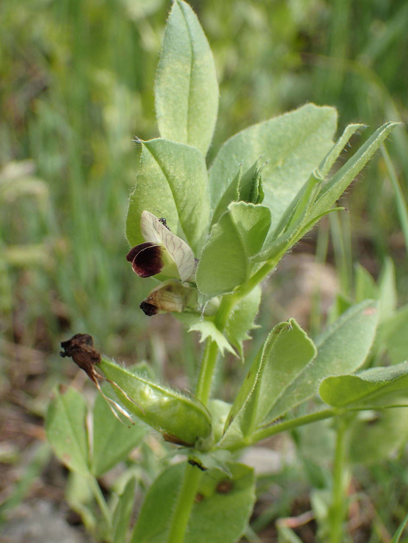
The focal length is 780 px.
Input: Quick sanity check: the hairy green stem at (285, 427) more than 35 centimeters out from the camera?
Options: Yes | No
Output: No
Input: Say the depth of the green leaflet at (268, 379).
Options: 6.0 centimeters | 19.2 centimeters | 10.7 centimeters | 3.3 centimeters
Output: 19.2 centimeters
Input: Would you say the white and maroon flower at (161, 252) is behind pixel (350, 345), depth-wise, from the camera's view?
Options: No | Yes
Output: No
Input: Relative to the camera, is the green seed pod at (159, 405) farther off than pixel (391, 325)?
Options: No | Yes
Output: No
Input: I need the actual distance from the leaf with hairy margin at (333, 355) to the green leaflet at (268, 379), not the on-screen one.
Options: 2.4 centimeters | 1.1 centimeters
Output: 2.4 centimeters
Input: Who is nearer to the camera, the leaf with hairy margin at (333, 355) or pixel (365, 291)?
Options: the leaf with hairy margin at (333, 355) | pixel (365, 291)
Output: the leaf with hairy margin at (333, 355)
